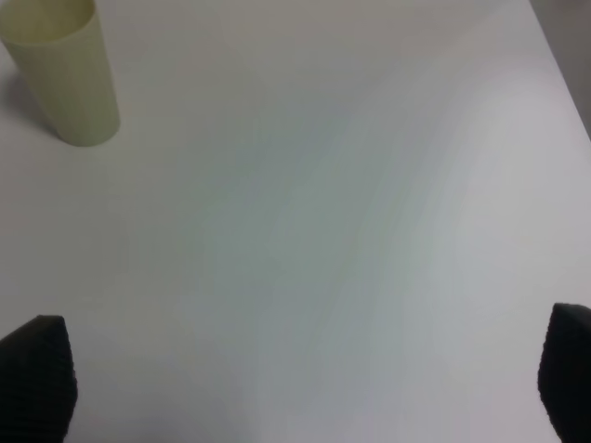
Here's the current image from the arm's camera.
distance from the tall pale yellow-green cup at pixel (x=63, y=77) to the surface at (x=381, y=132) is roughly 268 mm
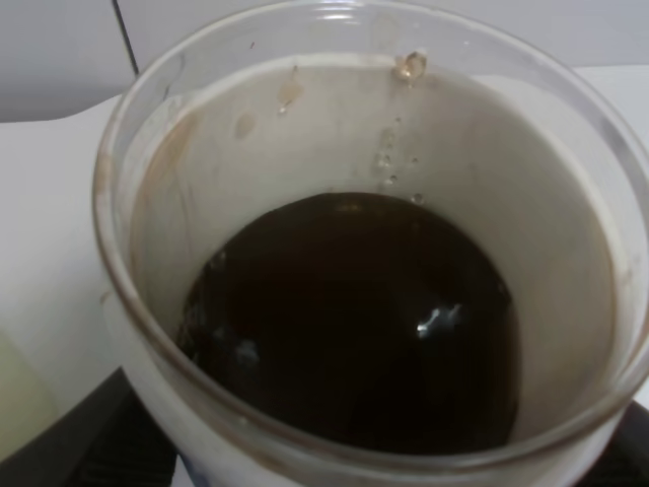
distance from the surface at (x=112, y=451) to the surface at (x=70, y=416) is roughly 9 mm
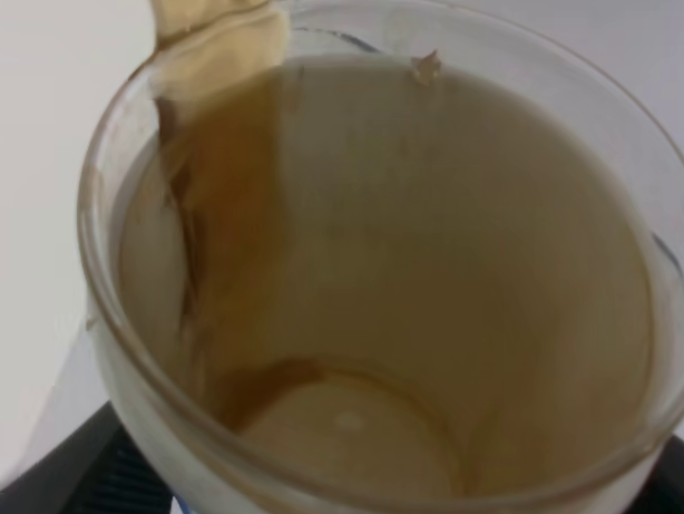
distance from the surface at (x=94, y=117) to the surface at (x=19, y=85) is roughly 36 mm
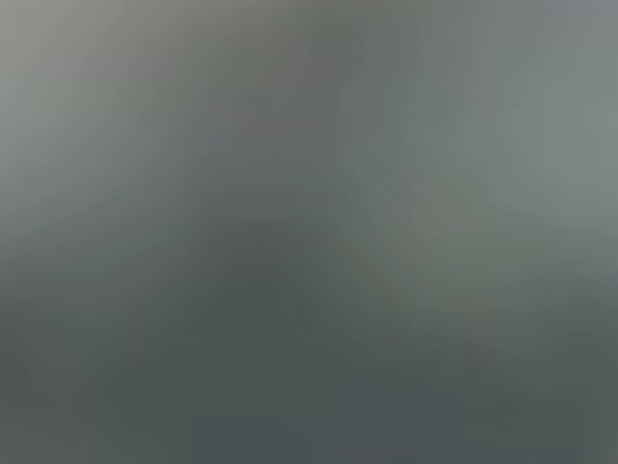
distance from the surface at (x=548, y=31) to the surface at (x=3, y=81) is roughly 117 mm
